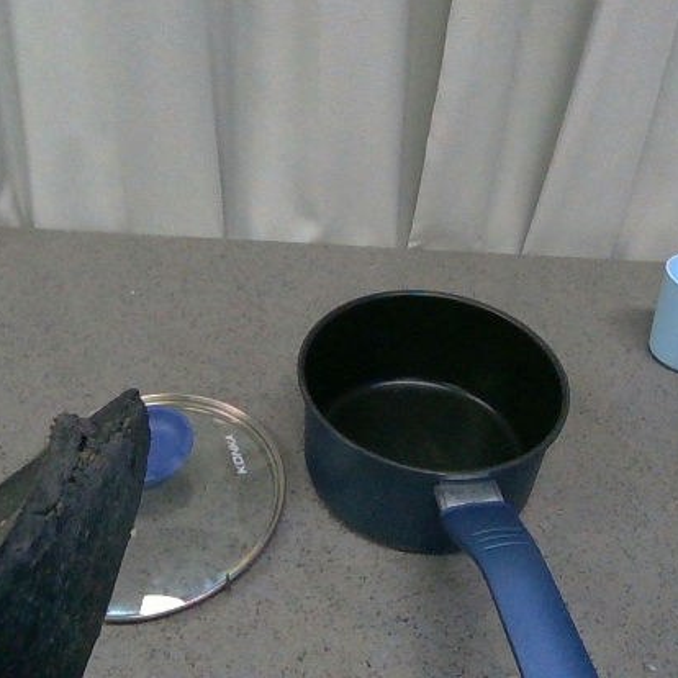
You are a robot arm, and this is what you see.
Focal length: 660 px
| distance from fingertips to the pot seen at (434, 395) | 0.411 m |
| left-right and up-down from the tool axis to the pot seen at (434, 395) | right 0.051 m, down 0.253 m |
